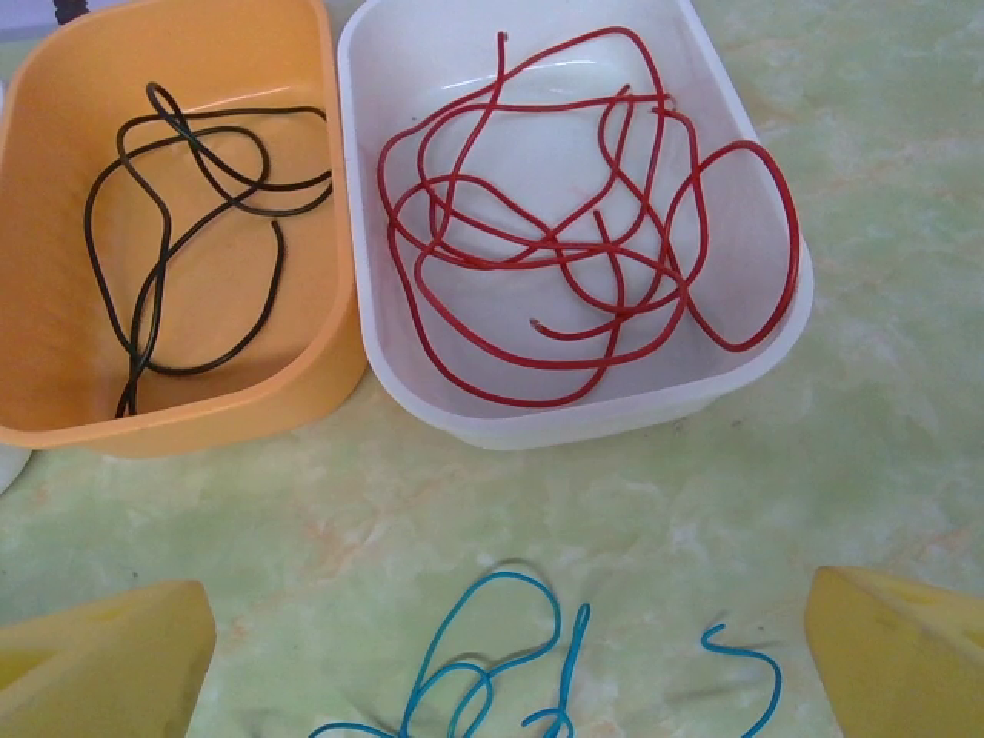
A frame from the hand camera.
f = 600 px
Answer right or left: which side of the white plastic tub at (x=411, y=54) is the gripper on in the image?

right

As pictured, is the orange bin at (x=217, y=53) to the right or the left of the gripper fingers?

left

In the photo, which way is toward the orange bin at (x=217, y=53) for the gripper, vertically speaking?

up

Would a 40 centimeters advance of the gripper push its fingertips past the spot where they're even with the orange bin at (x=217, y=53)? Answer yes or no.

yes

